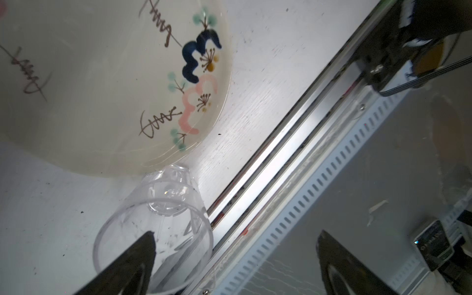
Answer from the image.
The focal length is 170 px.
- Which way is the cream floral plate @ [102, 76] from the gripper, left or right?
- left
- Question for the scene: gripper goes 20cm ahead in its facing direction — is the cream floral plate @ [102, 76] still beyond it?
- nope
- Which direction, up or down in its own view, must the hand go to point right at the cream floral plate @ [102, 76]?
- up
